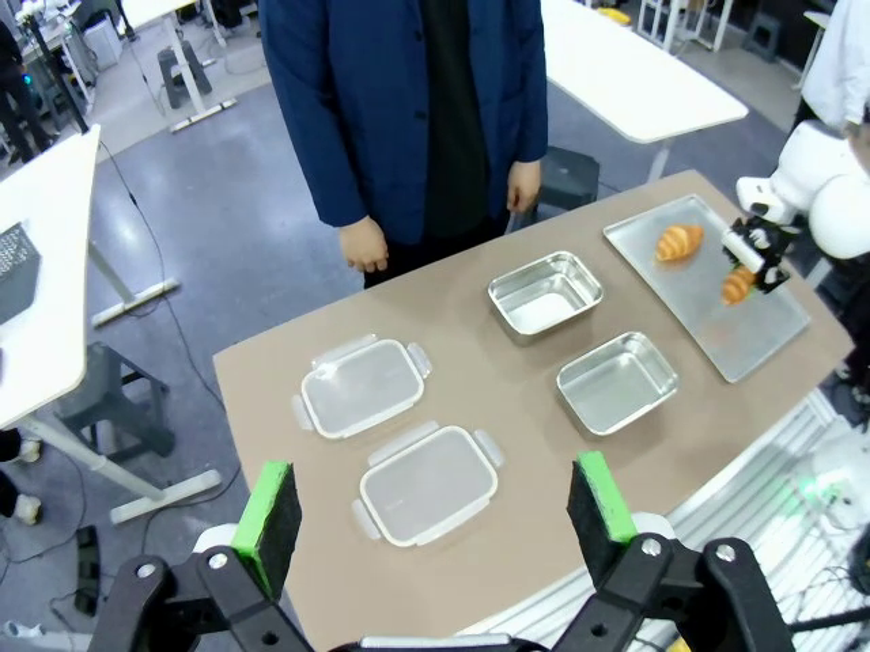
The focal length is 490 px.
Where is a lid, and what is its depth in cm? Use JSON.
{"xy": [437, 482], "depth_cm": 71.3}
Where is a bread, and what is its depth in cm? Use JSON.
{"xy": [681, 238], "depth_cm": 90.0}
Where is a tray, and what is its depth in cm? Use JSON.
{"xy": [738, 336], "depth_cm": 82.6}
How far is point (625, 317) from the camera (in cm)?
86.0
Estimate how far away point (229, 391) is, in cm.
80.2
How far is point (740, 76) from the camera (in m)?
3.099
